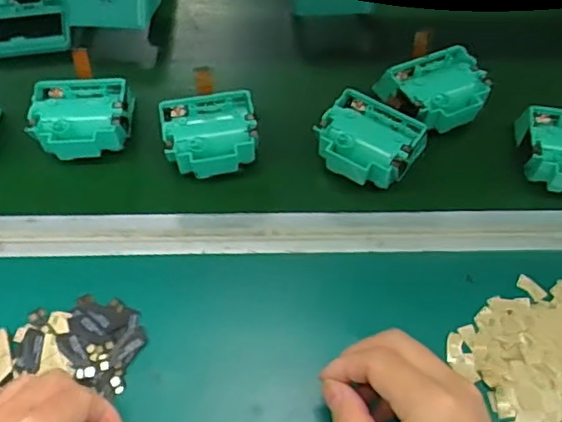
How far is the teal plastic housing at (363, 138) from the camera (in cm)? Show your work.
Opposite edges: (320, 119), (413, 164)
Actual size ≈ 8.3 cm
Size in the image = √((413 - 320)² + (164 - 119)²) = 103 px
Focal length ≈ 600 px
Distance from the camera = focal length × actual size / size in the image = 600 × 8.3 / 103 = 48.3 cm
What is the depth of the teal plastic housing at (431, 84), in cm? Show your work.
Opposite edges: (380, 100), (476, 60)
Actual size ≈ 8.8 cm
Size in the image = √((476 - 380)² + (100 - 60)²) = 104 px
Distance from the camera = focal length × actual size / size in the image = 600 × 8.8 / 104 = 50.8 cm
